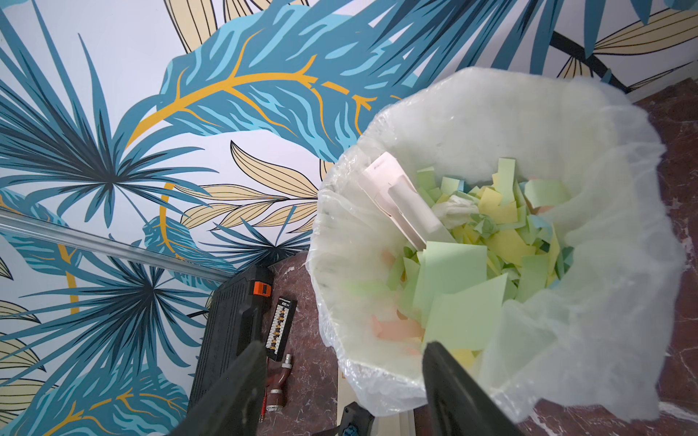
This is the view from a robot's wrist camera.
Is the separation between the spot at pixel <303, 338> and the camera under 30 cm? No.
